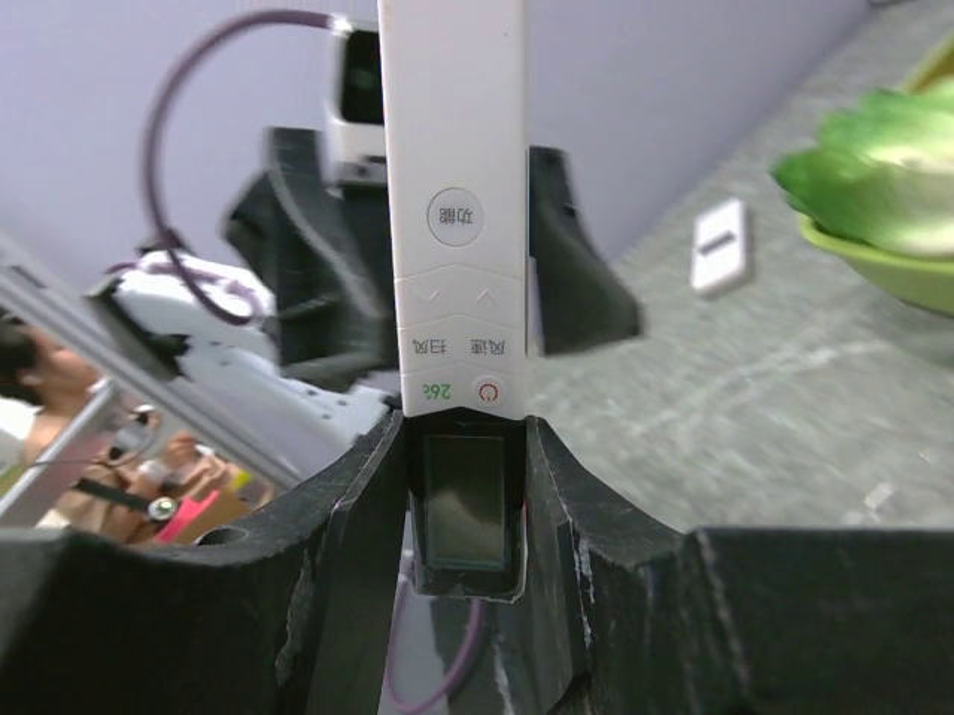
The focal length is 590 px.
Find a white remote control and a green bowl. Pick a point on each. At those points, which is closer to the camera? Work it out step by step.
White remote control: pixel (452, 60), depth ≈ 11.6 cm
Green bowl: pixel (921, 282), depth ≈ 32.8 cm
Comparison: 11.6 < 32.8
Closer: white remote control
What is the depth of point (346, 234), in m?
0.209
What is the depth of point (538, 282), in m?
0.263
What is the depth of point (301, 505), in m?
0.087
